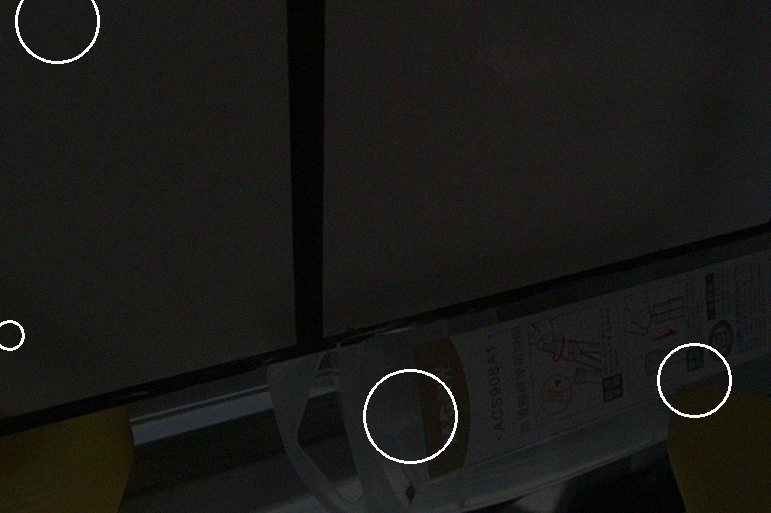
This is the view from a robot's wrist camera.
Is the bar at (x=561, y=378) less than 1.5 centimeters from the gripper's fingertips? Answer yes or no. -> No.
